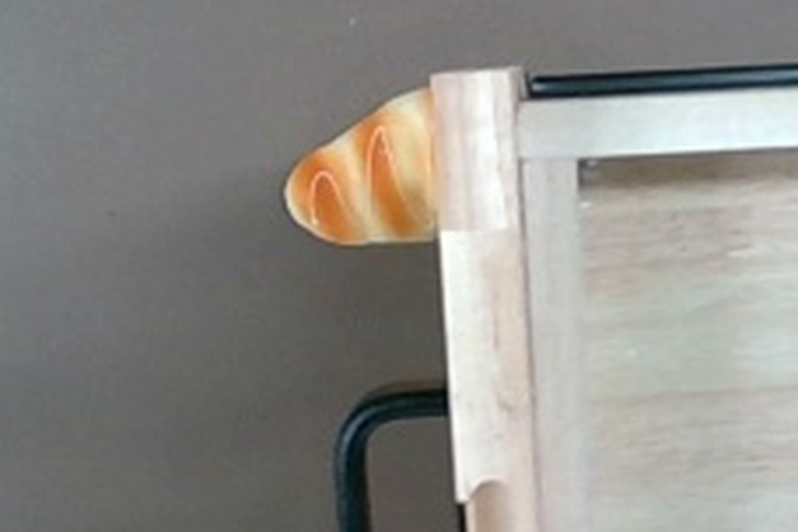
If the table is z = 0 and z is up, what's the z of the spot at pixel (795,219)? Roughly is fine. approximately 21 cm
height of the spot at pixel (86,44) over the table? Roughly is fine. approximately 0 cm
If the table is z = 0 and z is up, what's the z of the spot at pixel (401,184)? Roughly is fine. approximately 4 cm
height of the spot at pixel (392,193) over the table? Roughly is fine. approximately 4 cm
